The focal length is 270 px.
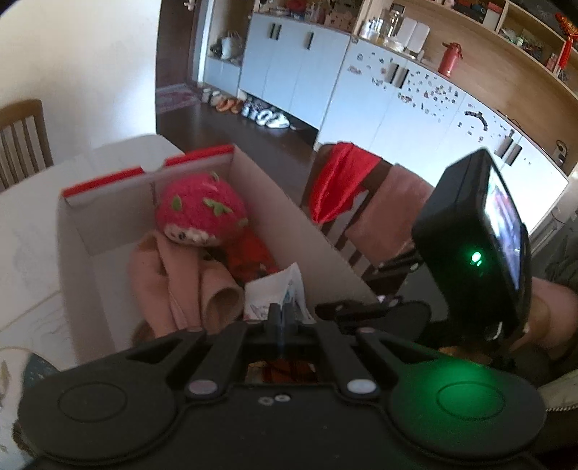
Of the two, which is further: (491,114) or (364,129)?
(364,129)

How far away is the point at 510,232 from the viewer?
3.43 inches

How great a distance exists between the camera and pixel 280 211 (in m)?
0.256

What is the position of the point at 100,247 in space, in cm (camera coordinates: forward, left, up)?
(25.4, 21.1, -0.1)

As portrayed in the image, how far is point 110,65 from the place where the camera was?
0.675 metres

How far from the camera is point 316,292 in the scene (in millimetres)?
242

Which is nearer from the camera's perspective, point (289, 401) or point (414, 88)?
point (289, 401)

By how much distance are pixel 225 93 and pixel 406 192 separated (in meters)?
2.365

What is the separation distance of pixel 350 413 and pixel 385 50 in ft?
5.646

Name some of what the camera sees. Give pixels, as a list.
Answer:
- face mask (277, 289)

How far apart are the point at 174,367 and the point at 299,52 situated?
2.034 meters

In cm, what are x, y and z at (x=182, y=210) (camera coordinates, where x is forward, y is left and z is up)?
(22.4, 9.1, 3.2)

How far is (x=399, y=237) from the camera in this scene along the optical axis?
1.608 ft

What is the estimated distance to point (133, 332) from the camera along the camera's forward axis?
0.708ft

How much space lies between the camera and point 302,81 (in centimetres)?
165.2

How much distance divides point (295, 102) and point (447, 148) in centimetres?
113.1

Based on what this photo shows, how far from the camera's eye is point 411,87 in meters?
1.199

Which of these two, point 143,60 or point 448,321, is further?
point 143,60
